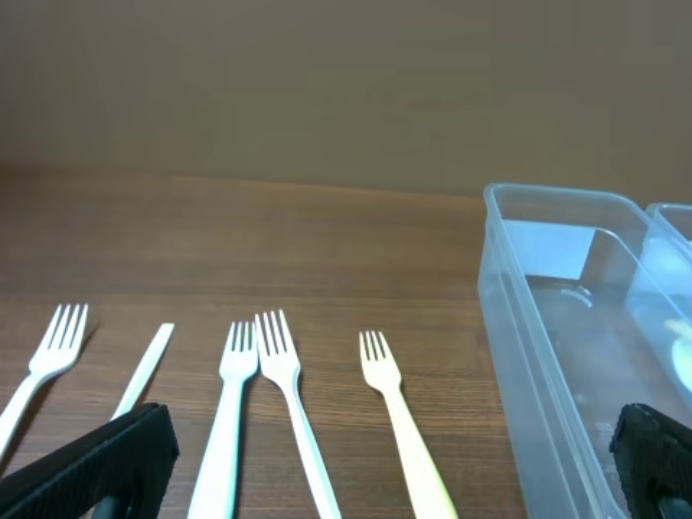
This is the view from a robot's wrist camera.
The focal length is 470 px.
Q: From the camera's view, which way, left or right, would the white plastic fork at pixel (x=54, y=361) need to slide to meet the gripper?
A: right
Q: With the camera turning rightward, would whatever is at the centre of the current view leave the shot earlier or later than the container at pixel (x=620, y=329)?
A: earlier
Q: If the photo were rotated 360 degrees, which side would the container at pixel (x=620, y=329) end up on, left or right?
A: right
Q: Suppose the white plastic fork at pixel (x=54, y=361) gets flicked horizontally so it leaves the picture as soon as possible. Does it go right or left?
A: left
